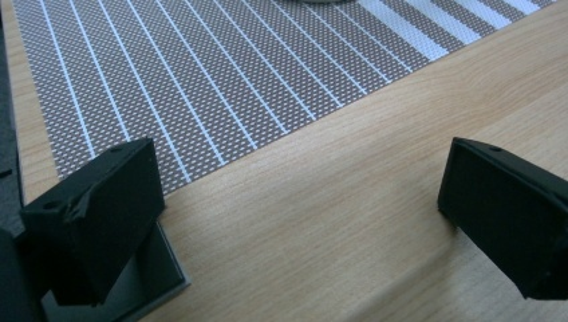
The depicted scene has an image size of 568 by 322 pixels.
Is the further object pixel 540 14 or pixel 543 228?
pixel 540 14

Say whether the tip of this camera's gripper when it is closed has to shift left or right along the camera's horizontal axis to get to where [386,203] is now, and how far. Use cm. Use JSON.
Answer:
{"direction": "right", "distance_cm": 2.9}

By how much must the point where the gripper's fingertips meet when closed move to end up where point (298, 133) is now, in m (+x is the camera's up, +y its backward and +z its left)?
(0.006, -0.002, -0.001)

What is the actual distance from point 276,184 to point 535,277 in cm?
6.9

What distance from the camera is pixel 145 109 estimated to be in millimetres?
115

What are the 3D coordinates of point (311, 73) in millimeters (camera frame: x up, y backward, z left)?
(38, -126, -12)

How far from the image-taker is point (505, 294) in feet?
0.27

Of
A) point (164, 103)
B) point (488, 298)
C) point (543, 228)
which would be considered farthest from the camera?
point (164, 103)

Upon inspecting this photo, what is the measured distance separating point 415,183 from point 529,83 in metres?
0.08

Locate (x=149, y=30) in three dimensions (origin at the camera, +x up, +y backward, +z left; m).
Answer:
(0.063, -0.138, 0.065)

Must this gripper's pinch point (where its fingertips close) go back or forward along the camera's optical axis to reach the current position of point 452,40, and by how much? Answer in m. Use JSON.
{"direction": "forward", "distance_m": 0.030}

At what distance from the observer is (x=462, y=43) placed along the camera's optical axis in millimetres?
137

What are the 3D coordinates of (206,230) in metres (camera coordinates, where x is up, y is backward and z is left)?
(-0.022, -0.091, 0.024)

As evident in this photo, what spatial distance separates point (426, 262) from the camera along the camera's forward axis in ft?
0.29

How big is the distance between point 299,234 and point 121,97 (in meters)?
0.09

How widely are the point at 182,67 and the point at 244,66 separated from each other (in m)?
0.03

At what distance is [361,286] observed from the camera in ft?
0.28

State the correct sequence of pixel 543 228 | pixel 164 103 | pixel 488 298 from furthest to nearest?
pixel 164 103 > pixel 488 298 > pixel 543 228

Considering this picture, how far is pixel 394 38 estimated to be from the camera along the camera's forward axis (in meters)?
0.14

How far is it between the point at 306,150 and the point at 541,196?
66 mm

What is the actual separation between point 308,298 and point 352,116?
0.224ft

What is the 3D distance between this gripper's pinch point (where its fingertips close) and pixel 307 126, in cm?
1.0

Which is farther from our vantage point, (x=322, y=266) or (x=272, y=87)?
(x=272, y=87)

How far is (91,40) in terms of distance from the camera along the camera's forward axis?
0.13 metres

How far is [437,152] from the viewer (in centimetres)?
10.7

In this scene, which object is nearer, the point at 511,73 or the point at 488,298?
the point at 488,298

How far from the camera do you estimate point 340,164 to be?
0.10 meters
